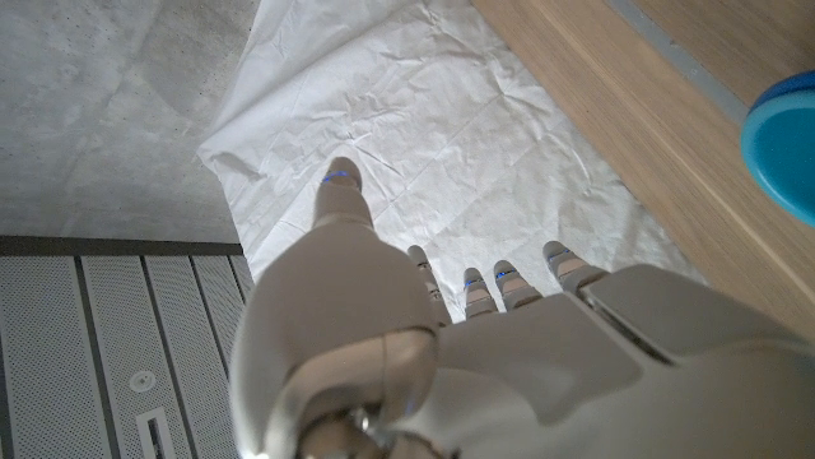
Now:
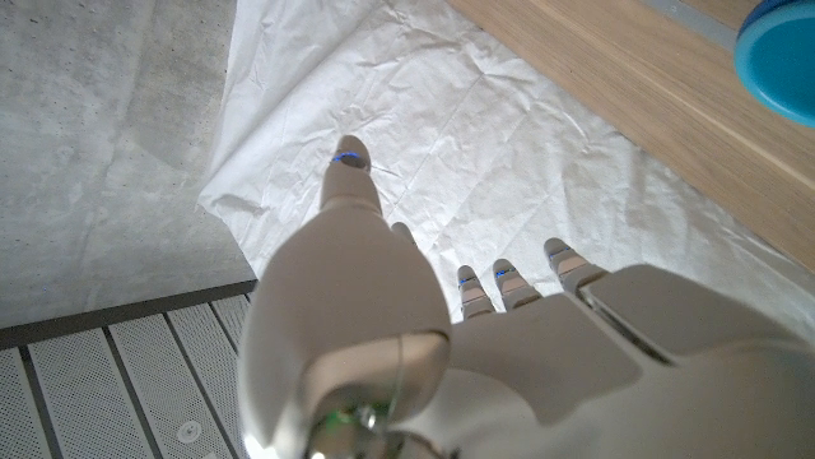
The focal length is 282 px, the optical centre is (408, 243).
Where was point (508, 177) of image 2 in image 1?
[507, 201]
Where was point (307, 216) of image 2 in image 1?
[302, 193]
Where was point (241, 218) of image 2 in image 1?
[236, 180]
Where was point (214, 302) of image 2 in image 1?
[195, 257]
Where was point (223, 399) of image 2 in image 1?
[183, 355]
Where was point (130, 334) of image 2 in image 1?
[102, 270]
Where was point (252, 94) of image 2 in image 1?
[272, 59]
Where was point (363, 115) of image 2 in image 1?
[377, 106]
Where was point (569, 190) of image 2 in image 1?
[563, 228]
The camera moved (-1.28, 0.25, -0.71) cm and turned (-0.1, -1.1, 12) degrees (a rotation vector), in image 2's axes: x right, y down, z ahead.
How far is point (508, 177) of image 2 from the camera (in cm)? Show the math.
Same point in image 1: (507, 201)
Lens distortion: small
Without the rotation = (507, 201) rotated by (0.1, 1.1, -12) degrees = (502, 180)
Parallax in x = 502 - 508 = -6 px, too small to triangulate
Depth ≈ 52.0 cm
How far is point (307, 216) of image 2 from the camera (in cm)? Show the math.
Same point in image 1: (302, 193)
Lens distortion: small
Without the rotation = (302, 193) rotated by (0.1, 1.1, -12) degrees = (300, 215)
Parallax in x = 300 - 307 = -7 px, too small to triangulate
Depth ≈ 74.1 cm
